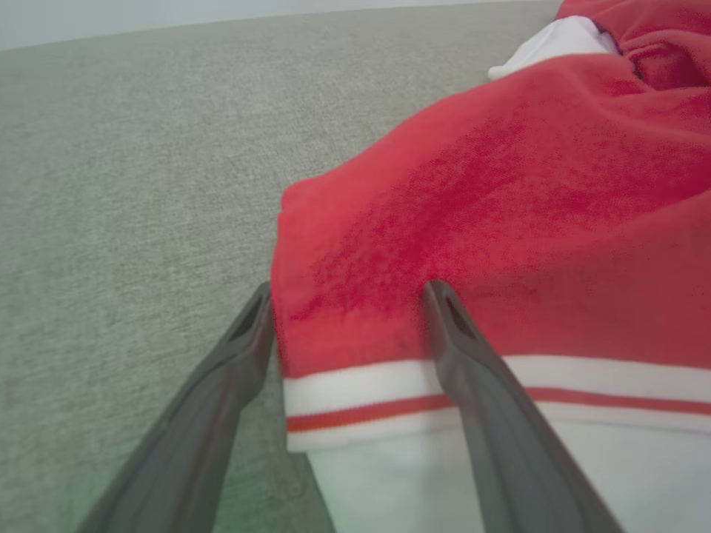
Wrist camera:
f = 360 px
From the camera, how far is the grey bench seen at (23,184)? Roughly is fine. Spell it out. Thirteen centimetres.
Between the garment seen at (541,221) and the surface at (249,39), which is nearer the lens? The garment seen at (541,221).
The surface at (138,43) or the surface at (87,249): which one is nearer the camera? The surface at (87,249).
